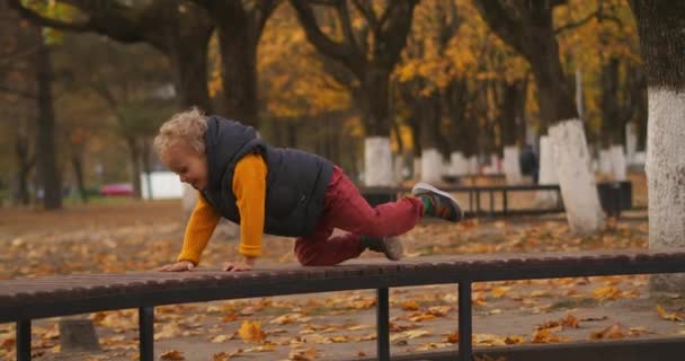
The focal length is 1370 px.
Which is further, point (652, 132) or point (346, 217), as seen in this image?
point (652, 132)

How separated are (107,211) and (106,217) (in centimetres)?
649

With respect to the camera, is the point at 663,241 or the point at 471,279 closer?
the point at 471,279

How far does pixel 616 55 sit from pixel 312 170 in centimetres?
2860

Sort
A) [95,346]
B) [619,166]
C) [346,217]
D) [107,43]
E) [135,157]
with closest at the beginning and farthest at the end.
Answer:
[346,217], [95,346], [619,166], [107,43], [135,157]

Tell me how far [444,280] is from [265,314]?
14.9ft

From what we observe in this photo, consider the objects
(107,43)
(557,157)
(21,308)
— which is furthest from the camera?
(107,43)

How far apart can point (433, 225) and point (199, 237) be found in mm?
16966

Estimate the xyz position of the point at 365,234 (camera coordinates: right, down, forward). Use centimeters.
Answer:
(12, 27, 698)

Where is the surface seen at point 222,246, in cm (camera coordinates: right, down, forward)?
(-181, 99, 2064)

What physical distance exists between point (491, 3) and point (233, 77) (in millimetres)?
4598

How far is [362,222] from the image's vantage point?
6891mm

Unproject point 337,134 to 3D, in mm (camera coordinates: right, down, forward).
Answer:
(-237, -2137, 64250)

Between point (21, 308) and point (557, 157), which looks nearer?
point (21, 308)

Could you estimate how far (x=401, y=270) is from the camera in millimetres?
6660

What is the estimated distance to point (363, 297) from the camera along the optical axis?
40.0ft

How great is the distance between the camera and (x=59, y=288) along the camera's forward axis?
5527 millimetres

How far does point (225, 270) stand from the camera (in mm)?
6523

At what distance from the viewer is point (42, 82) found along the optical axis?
141 ft

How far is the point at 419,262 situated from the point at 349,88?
33688mm

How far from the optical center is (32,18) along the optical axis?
819 inches

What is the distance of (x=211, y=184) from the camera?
6.61 meters

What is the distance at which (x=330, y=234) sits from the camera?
7082 millimetres
